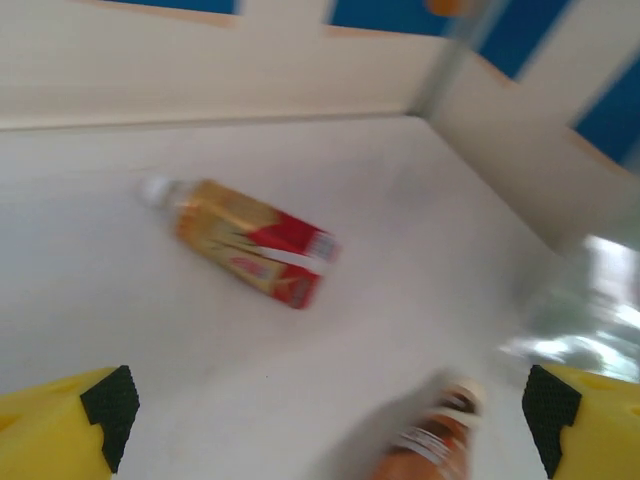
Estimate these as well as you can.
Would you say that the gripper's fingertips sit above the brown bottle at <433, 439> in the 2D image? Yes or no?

yes

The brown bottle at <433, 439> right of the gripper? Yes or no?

yes

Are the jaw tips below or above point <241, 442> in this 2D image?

above

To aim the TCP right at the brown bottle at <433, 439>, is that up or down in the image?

down

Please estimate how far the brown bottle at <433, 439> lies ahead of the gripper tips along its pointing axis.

about 116 mm

